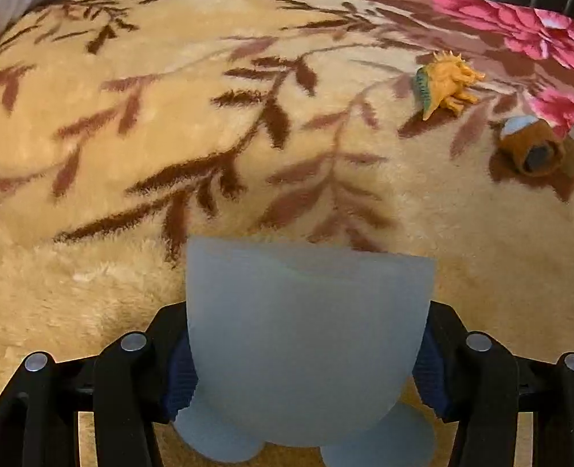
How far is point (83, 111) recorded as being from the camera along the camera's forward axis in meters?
0.211

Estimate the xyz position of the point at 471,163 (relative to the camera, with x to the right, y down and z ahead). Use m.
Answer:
(0.129, -0.047, 0.220)

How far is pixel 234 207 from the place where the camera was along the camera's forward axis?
0.570 ft

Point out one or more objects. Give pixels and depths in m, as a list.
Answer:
- pale blue soft cup-like bin [305,333]: 0.069 m
- floral plush blanket [133,160]: 0.190 m

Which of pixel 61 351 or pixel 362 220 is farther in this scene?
pixel 362 220

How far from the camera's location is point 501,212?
7.60 inches

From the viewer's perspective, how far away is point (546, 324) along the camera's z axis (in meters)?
0.126

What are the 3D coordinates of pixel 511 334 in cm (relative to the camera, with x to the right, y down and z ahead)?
(9.4, 4.6, 12.4)

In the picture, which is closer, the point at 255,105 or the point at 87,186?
the point at 87,186

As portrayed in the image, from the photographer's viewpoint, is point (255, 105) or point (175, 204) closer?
point (175, 204)

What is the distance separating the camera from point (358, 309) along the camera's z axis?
66 mm

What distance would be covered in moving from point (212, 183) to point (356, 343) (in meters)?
0.135

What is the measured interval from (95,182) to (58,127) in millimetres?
74

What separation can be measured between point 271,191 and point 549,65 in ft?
1.568

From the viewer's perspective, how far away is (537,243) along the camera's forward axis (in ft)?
0.579

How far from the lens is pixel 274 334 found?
7.1 cm

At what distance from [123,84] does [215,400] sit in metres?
0.237

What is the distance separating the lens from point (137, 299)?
127 mm
